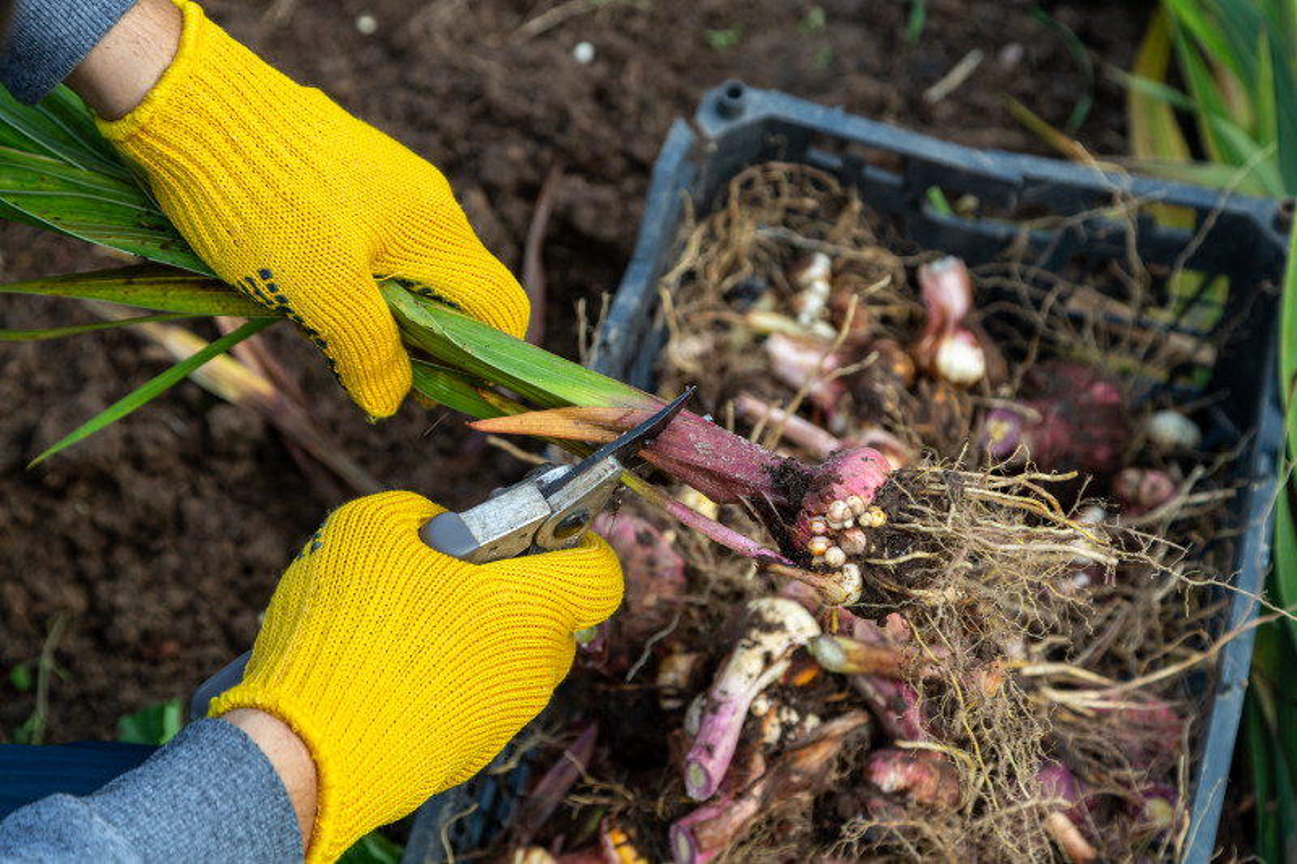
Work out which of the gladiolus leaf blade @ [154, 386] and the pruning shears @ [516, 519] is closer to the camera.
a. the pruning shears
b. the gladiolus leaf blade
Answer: a
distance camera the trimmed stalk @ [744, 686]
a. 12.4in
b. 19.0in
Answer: b
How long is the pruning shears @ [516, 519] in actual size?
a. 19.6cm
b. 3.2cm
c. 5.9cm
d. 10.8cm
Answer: a
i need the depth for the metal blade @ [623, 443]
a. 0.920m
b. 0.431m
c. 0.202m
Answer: b
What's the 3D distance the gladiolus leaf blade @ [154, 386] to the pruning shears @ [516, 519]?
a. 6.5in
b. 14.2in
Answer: a
